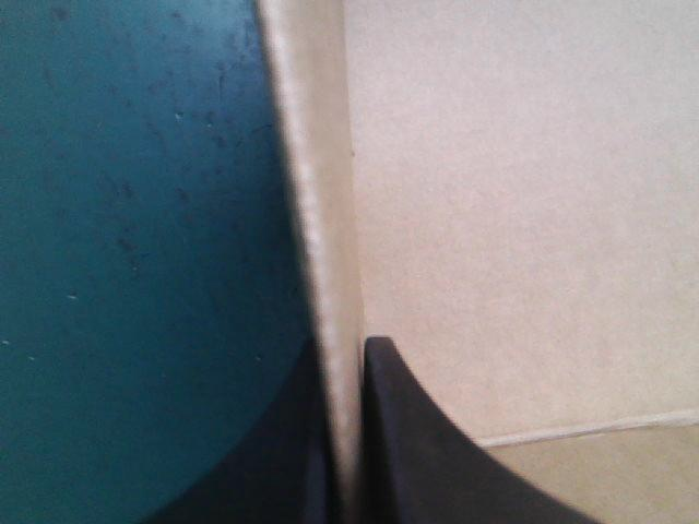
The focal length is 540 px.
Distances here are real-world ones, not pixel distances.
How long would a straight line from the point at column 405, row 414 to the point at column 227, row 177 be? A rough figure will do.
12 cm
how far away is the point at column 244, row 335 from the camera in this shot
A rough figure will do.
20 cm
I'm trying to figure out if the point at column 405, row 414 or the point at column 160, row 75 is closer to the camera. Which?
the point at column 405, row 414
